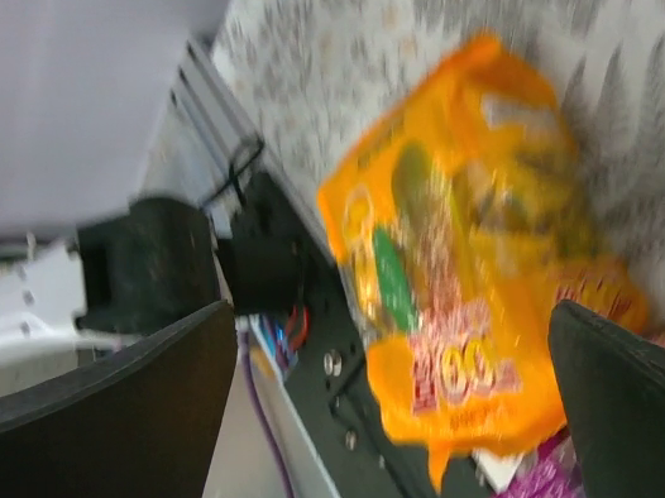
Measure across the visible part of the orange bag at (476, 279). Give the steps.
Real size ~ 15.5 cm
Edge pixels: (400, 104), (546, 437)
Apparent size = sqrt((546 - 400)**2 + (437 - 104)**2) = 364 px
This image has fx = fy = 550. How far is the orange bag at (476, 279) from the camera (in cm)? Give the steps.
Distance from the camera = focal length * real size / apparent size = 550 * 15.5 / 364 = 23.4 cm
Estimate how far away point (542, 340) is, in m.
0.207
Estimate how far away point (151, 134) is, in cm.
64.1
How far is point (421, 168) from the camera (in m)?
0.238
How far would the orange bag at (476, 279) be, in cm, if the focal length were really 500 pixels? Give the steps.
Distance from the camera = focal length * real size / apparent size = 500 * 15.5 / 364 = 21.3 cm
